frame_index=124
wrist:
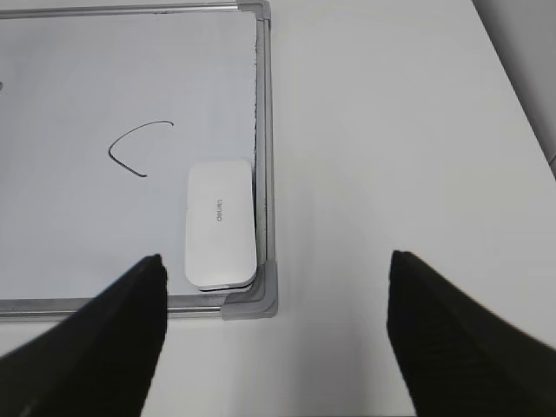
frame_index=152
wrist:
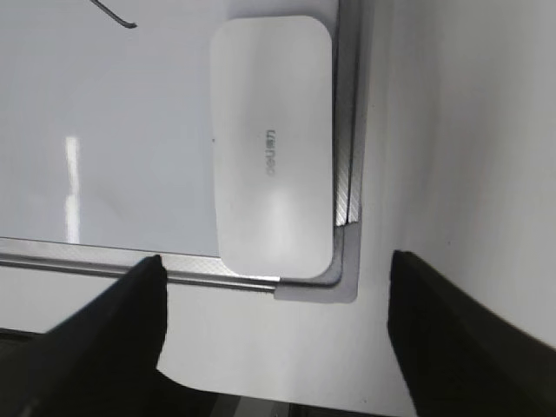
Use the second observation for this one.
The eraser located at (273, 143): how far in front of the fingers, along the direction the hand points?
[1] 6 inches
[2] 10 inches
1
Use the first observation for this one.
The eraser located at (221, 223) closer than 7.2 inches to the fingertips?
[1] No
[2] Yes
1
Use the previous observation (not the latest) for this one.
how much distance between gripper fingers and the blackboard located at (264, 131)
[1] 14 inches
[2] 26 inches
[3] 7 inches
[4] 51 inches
1
